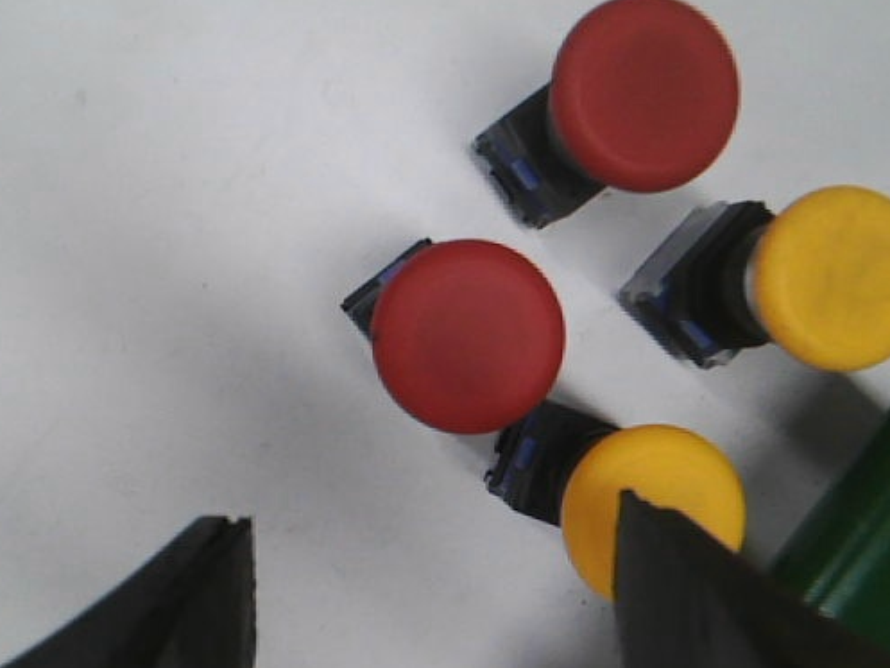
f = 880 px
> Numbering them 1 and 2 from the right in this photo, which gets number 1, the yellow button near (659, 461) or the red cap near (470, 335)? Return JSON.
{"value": "the yellow button"}
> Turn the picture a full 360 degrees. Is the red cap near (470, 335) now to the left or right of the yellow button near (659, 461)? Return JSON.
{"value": "left"}
